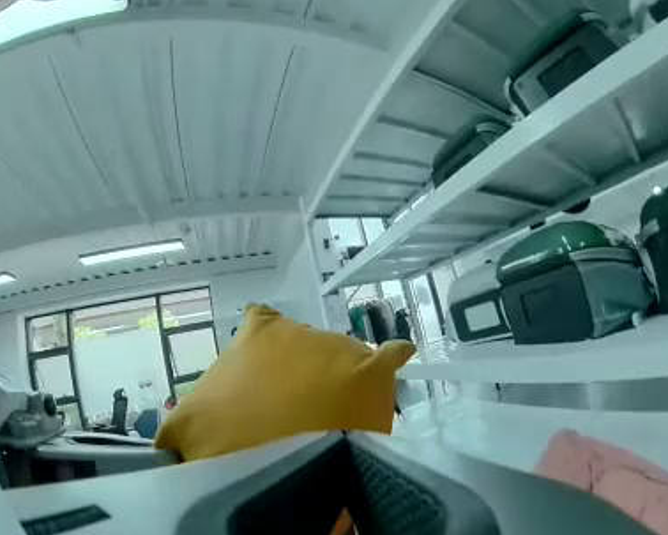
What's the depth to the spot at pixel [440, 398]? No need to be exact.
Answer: The spot at pixel [440, 398] has a depth from the camera of 140 cm.
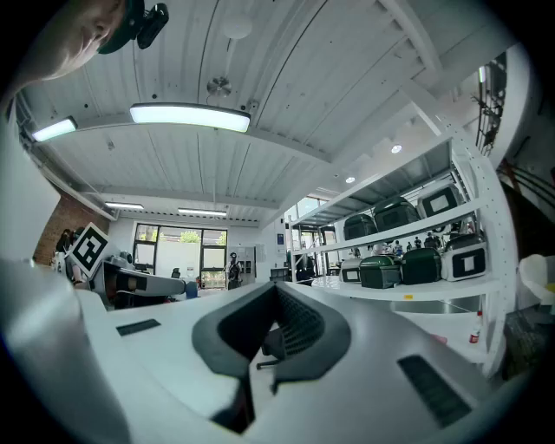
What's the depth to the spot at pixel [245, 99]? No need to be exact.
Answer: The spot at pixel [245, 99] has a depth from the camera of 106 cm.
